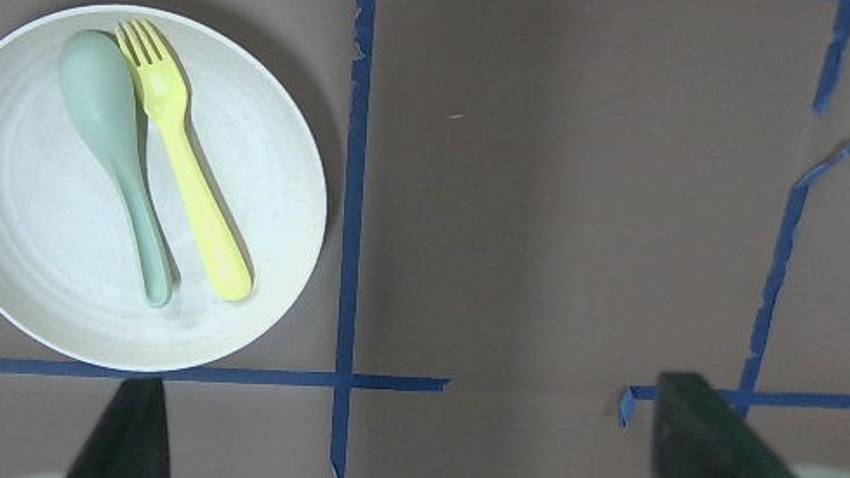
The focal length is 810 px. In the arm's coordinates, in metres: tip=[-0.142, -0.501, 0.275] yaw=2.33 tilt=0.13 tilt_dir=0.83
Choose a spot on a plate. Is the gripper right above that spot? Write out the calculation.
Plate: at (32, 212)
Going straight down, the gripper lands at: (378, 95)
Offset right in the image ≈ -0.190 m
Offset up in the image ≈ -0.062 m
Image right, in the arm's axes = (cos(yaw), sin(yaw)) = (cos(2.33), sin(2.33)) = (-0.688, 0.725)
Image up, in the arm's axes = (-sin(yaw), cos(yaw)) = (-0.725, -0.688)
Move = offset right · image right + offset up · image up = -0.190 · (-0.688, 0.725) + (-0.062) · (-0.725, -0.688) = (0.176, -0.095) m
Target = tip + move = (-0.142, -0.501) + (0.176, -0.095) = (0.034, -0.596) m
Length of the move = √(0.176² + (-0.095)²) = 0.200 m
Lined up (within 0.02 m)? 0.200 ≥ 0.02, so no
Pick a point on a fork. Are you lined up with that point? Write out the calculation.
Fork: at (164, 91)
Going straight down, the gripper lands at: (378, 95)
Offset right in the image ≈ -0.109 m
Offset up in the image ≈ 0.006 m
Image right, in the arm's axes = (cos(yaw), sin(yaw)) = (cos(2.33), sin(2.33)) = (-0.688, 0.725)
Image up, in the arm's axes = (-sin(yaw), cos(yaw)) = (-0.725, -0.688)
Move = offset right · image right + offset up · image up = -0.109 · (-0.688, 0.725) + 0.006 · (-0.725, -0.688) = (0.071, -0.083) m
Target = tip + move = (-0.142, -0.501) + (0.071, -0.083) = (-0.071, -0.584) m
Length of the move = √(0.071² + (-0.083)²) = 0.109 m
Lined up (within 0.02 m)? 0.109 ≥ 0.02, so no
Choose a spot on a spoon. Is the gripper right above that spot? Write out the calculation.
Spoon: at (98, 87)
Going straight down, the gripper lands at: (378, 95)
Offset right in the image ≈ -0.139 m
Offset up in the image ≈ 0.011 m
Image right, in the arm's axes = (cos(yaw), sin(yaw)) = (cos(2.33), sin(2.33)) = (-0.688, 0.725)
Image up, in the arm's axes = (-sin(yaw), cos(yaw)) = (-0.725, -0.688)
Move = offset right · image right + offset up · image up = -0.139 · (-0.688, 0.725) + 0.011 · (-0.725, -0.688) = (0.088, -0.108) m
Target = tip + move = (-0.142, -0.501) + (0.088, -0.108) = (-0.054, -0.609) m
Length of the move = √(0.088² + (-0.108)²) = 0.139 m
Lined up (within 0.02 m)? 0.139 ≥ 0.02, so no
